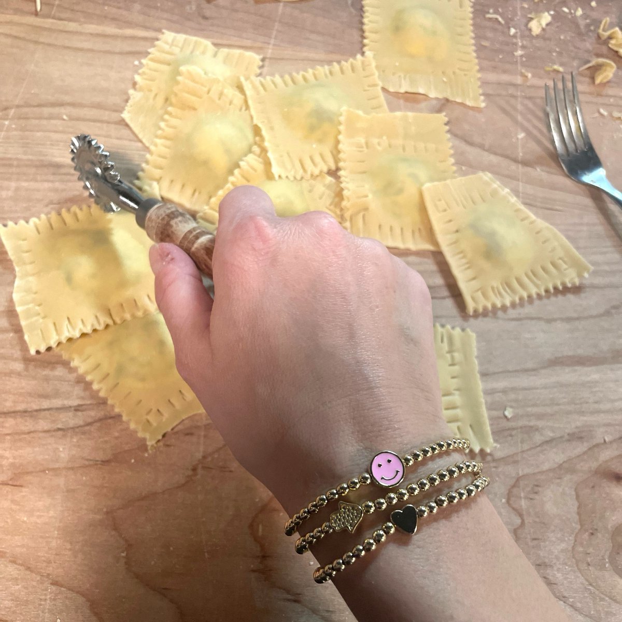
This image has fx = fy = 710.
Which of the two, the pastry wheel cutter or the gold beaded bracelet at pixel <381, 503>, is further from the camera?
(1) the gold beaded bracelet (2) the pastry wheel cutter
2
Measured from the camera, is point <257, 35> farther than point <354, 339>?
(1) No (2) Yes
2
How far does the camera sit from the square ravioli at pixel <497, 243>?
(1) 0.813 m (2) 0.311 m (3) 1.314 m (4) 0.503 m
2
